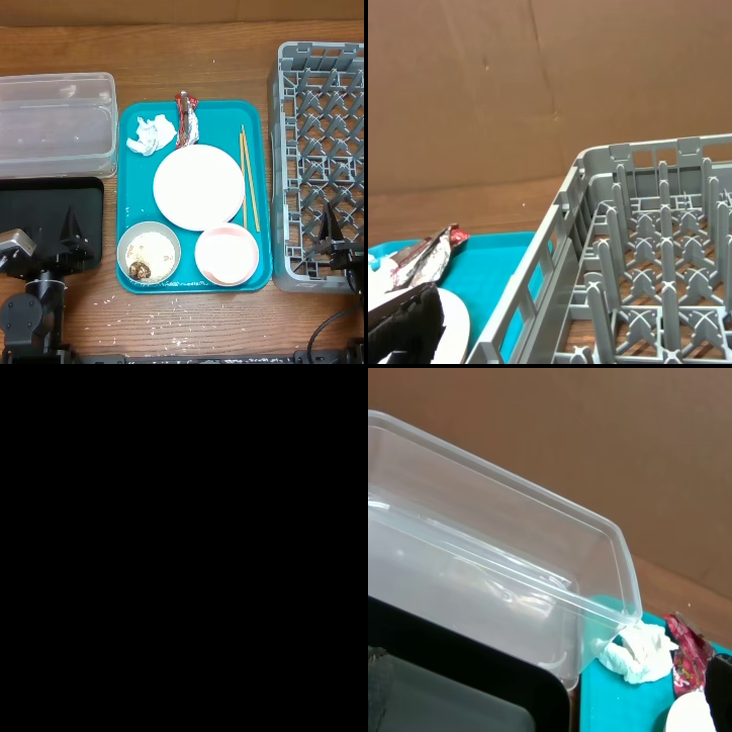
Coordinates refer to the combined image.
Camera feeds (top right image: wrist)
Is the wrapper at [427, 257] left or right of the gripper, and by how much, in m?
Left: 0.210 meters
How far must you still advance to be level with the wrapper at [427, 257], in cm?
25.4 centimeters
